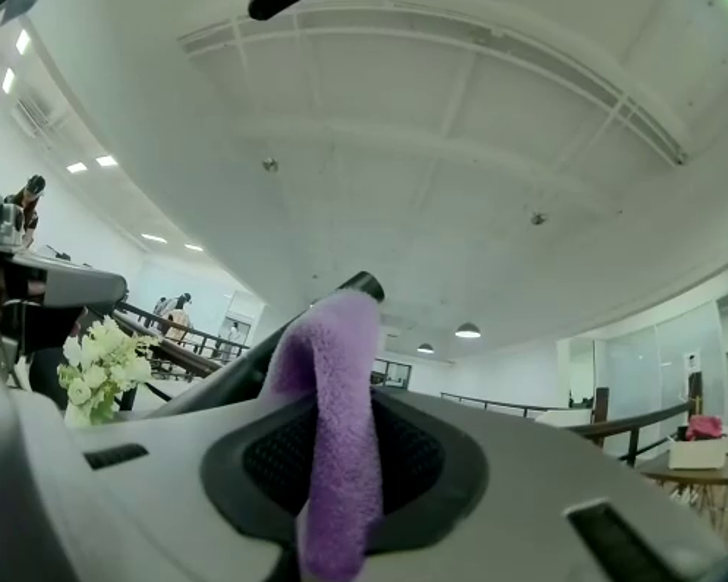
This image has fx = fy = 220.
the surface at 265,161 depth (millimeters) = 1978
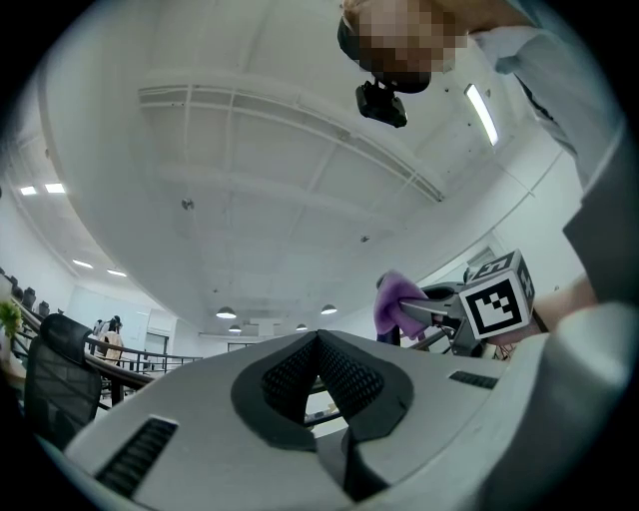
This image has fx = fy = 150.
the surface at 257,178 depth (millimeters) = 2201
